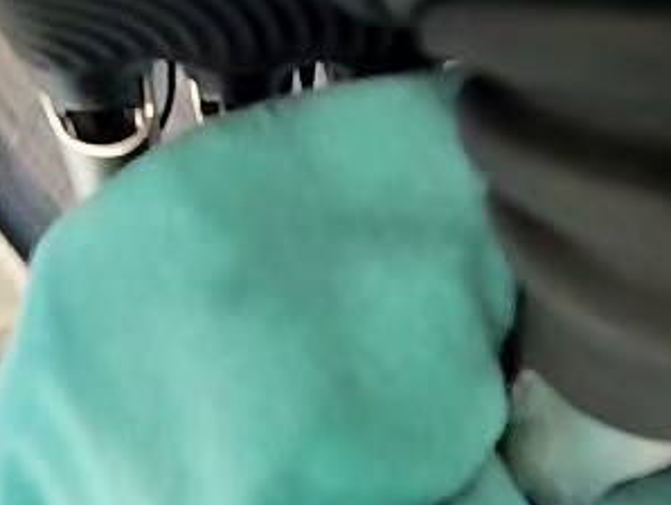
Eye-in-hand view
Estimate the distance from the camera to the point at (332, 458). 82 mm
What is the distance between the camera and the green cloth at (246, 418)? 82 mm
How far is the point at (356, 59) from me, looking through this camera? 95 mm
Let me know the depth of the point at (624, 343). 73 mm
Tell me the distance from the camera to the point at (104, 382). 86 mm
